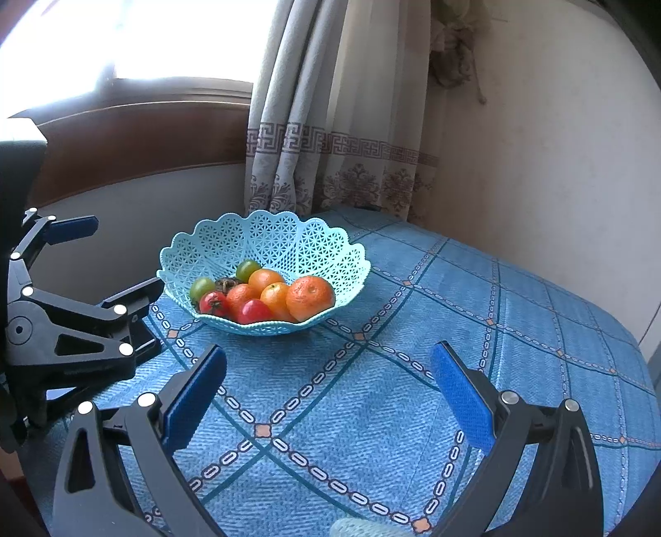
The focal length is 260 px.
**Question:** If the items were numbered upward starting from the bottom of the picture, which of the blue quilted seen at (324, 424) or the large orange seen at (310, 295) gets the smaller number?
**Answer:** the blue quilted

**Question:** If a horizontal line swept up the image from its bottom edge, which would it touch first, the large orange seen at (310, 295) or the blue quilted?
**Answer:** the blue quilted

